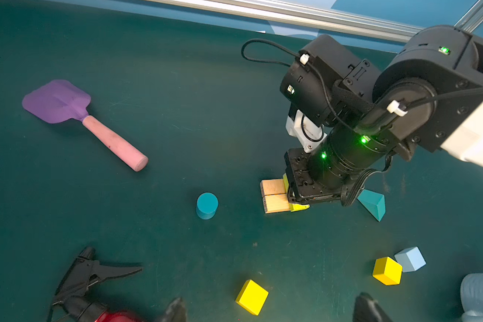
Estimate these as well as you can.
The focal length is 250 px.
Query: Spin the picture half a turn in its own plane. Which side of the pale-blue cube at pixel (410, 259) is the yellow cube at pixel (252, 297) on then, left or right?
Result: right
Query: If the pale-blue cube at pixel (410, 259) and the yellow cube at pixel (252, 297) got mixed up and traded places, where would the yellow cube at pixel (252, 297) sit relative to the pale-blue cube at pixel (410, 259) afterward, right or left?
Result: right
